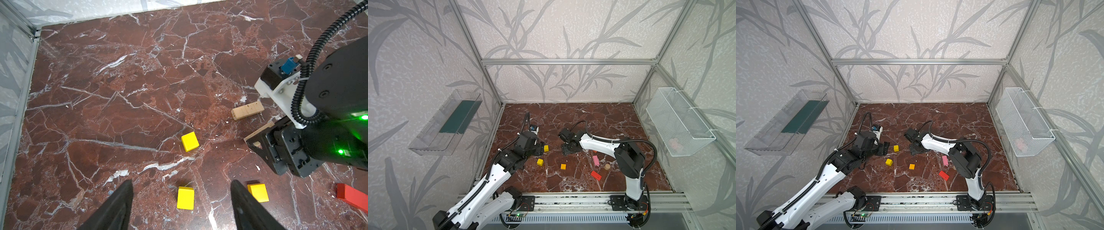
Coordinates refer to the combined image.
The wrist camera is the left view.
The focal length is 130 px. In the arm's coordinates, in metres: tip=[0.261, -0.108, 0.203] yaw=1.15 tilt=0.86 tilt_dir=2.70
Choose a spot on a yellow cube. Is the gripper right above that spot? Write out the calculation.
Yellow cube: at (185, 198)
Spot straight below the gripper: (180, 177)
Error right in the picture ≈ 0.010 m
Error up in the picture ≈ -0.032 m
Picture right, in the arm's axes = (cos(yaw), sin(yaw)) = (cos(1.15), sin(1.15)) = (0.408, 0.913)
Picture up, in the arm's axes = (-sin(yaw), cos(yaw)) = (-0.913, 0.408)
Move = error right * picture right + error up * picture up = 0.010 * (0.408, 0.913) + (-0.032) * (-0.913, 0.408) = (0.033, -0.004) m
Goal = tip + move = (0.261, -0.108) + (0.033, -0.004) = (0.294, -0.112) m
Length of the move = sqrt(0.033^2 + (-0.004)^2) = 0.033 m
Lined up (within 0.02 m)? 0.033 >= 0.02, so no
